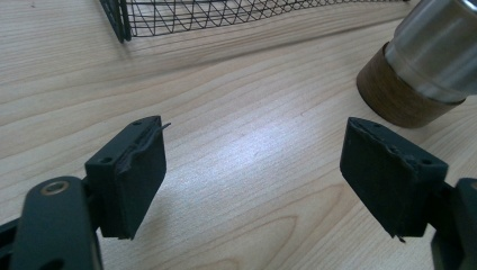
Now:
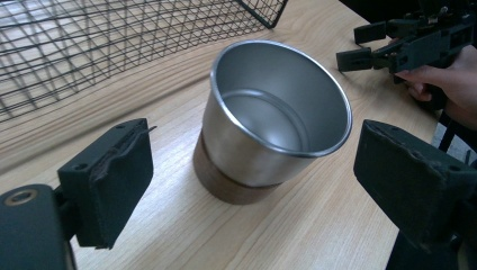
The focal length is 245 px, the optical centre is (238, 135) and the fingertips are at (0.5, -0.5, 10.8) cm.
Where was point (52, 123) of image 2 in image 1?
[251, 35]
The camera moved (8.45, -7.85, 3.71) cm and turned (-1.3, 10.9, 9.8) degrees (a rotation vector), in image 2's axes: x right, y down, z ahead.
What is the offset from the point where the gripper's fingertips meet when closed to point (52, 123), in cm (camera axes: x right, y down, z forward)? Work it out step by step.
Same point in image 1: (251, 35)
Lens distortion: small
With the camera's turn undone = (251, 35) rotated by (1.3, -10.9, -9.8) degrees = (186, 30)
Parallax in x = 186 - 52 = 134 px
Pixels from centre = 186 - 238 = -52 px
Depth = (focal length · move right - pixels from centre · move ahead) / parallax = (245 · 8.45 - (-52) · 3.71) / 134 = (2070.25 - (-192.92)) / 134 = 2263.17 / 134 = 16.9 cm
Right of the camera ≈ -13.0 cm
Down from the camera ≈ -0.8 cm
Offset = (right, down, depth) - fingertips = (-13.0, -0.8, 16.9) - (0.5, -0.5, 10.8) = (-13.5, -0.3, 6.1) cm
Between the fingers? no
